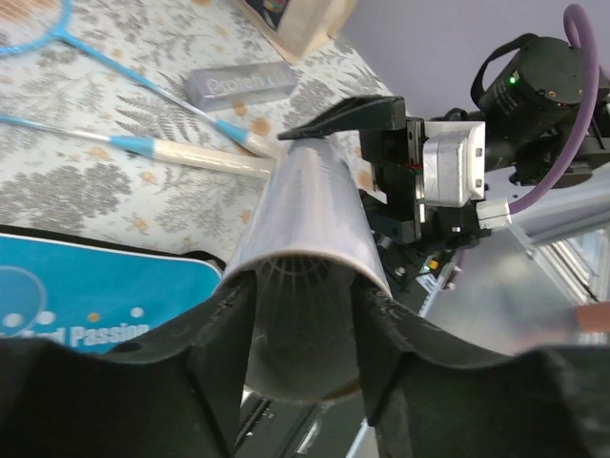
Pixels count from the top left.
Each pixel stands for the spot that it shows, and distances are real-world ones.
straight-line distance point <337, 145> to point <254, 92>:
26.6 centimetres.
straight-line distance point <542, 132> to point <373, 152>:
13.2 centimetres.
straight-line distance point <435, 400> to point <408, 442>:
2.3 centimetres.
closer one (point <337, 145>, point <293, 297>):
Point <293, 297>.
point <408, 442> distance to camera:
7.3 centimetres.
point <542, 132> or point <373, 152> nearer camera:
Point <542, 132>.
